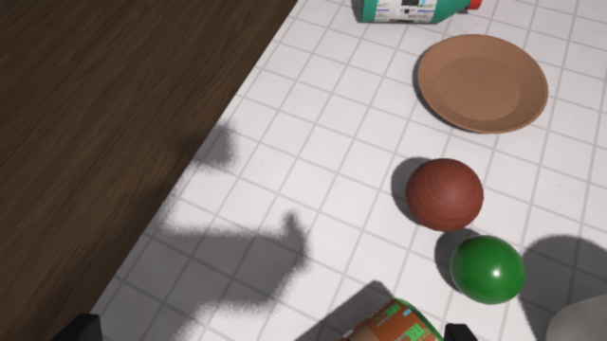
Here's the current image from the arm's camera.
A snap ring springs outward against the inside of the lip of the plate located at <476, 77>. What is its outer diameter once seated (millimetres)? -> around 133 mm
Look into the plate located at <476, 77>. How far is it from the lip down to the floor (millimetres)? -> around 12 mm
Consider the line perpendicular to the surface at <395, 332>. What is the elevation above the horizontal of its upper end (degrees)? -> around 61 degrees
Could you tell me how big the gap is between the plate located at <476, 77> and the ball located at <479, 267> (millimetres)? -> around 116 mm
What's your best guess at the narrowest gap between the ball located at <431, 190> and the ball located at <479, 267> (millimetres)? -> around 9 mm
